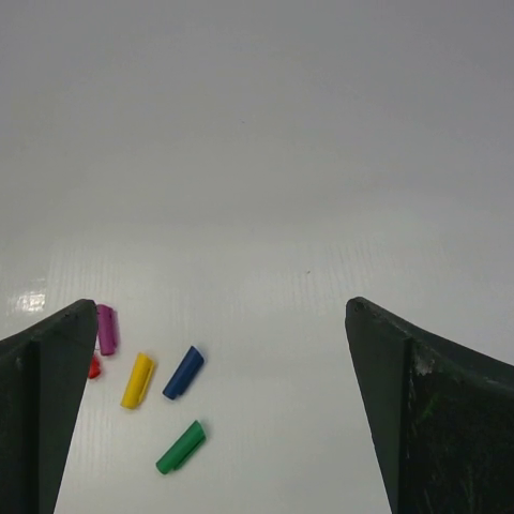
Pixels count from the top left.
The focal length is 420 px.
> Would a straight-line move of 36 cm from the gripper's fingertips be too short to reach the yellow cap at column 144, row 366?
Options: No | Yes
No
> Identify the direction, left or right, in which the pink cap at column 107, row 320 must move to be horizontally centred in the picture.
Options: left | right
right
